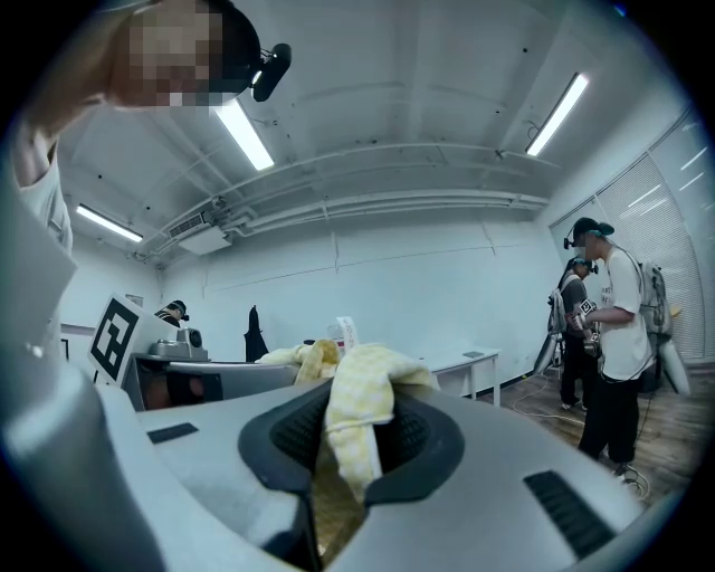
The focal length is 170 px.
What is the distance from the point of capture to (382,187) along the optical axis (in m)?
2.343

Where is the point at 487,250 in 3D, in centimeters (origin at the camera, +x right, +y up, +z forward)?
(193.2, 58.6, 213.7)

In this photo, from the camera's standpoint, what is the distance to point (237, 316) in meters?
2.191

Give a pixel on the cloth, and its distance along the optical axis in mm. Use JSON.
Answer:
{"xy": [355, 420], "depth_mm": 80}

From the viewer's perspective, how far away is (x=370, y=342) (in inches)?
78.72

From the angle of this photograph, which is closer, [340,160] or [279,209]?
[340,160]

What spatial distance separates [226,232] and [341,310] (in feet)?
6.639

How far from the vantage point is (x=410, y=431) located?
8.2cm

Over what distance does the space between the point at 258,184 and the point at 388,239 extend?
207.6 centimetres

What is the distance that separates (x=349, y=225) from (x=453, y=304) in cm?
180.8

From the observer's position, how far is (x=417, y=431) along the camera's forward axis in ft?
0.259

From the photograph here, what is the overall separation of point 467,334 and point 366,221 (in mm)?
2079

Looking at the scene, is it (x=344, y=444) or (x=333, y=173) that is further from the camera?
(x=333, y=173)

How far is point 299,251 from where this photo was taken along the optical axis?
2331 mm

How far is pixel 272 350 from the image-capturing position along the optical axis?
2.055m

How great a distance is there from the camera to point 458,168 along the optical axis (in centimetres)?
224.6

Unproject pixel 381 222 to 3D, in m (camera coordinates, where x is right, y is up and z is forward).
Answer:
(0.331, 0.973, 2.339)
